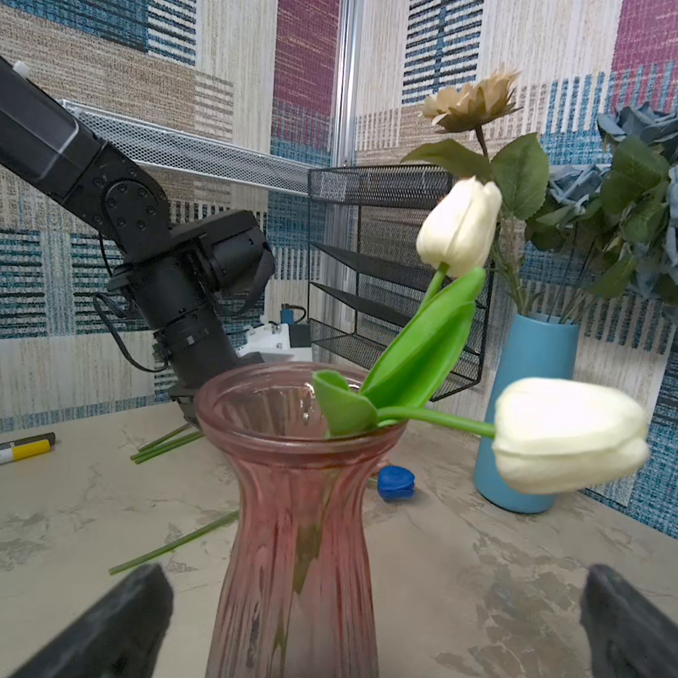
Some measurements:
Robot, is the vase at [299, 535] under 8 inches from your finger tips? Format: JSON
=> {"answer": true}
